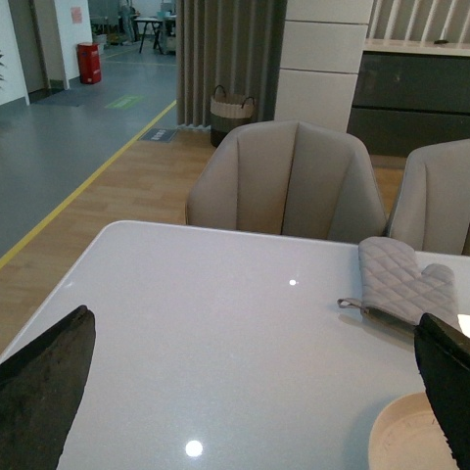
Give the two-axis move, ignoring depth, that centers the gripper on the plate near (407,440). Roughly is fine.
20 centimeters to the right; 33 centimeters down.
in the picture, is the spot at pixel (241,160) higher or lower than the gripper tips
Higher.
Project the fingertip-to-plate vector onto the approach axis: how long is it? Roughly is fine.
18 centimeters.
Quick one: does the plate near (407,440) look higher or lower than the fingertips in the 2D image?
Lower.
